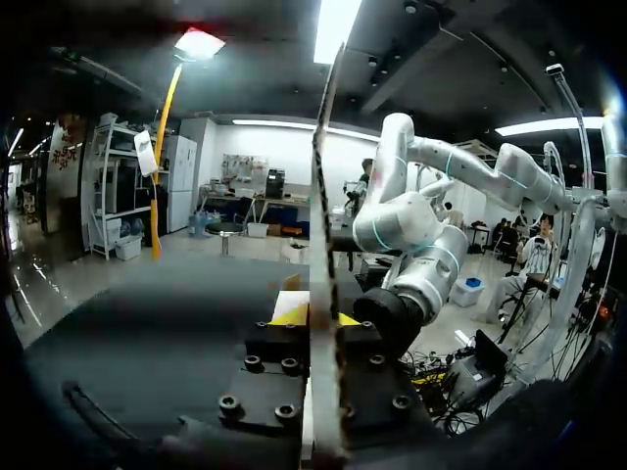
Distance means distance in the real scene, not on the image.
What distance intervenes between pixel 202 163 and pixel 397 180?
479.3 cm

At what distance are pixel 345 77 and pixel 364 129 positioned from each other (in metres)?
1.547

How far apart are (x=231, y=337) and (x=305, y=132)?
4975 millimetres

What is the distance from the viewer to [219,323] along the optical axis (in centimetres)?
33.6

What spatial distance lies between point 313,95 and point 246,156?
2124 millimetres

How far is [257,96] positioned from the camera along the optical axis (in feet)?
13.159

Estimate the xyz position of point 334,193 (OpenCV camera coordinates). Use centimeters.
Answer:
(44.9, -84.5, 472.3)

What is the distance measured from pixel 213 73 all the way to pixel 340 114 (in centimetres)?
300.7

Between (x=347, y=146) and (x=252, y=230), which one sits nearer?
(x=252, y=230)

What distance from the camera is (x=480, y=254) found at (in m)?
4.700

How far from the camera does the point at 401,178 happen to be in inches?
16.69

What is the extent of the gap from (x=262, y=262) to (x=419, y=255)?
515 mm

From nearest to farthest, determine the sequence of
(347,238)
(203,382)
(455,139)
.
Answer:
(203,382) < (347,238) < (455,139)

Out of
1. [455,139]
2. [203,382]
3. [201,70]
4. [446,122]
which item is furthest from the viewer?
[455,139]

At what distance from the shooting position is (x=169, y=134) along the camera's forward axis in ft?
10.090

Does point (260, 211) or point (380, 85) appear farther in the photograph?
point (260, 211)

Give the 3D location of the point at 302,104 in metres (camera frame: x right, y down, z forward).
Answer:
(-0.302, -2.951, 4.217)

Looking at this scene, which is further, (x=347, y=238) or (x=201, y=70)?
(x=201, y=70)

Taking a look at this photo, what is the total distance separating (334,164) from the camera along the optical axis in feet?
15.319

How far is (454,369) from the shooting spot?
2.293 ft

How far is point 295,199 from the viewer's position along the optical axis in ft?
14.840

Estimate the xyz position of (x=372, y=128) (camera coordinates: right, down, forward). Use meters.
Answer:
(1.391, -2.444, 4.442)

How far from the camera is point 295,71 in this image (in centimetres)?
297.3
